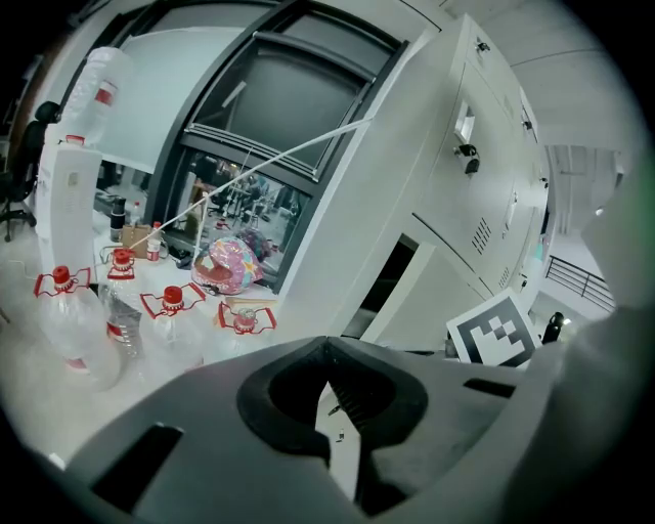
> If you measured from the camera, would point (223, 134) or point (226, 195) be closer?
point (223, 134)
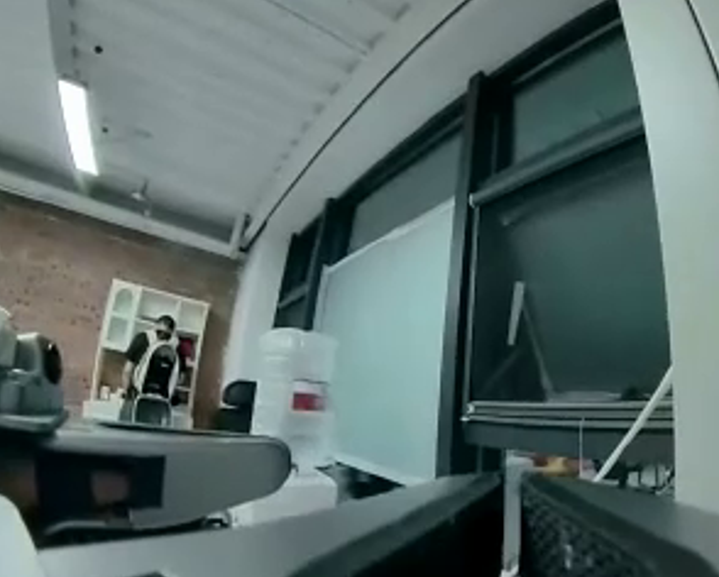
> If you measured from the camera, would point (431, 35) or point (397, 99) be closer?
point (431, 35)
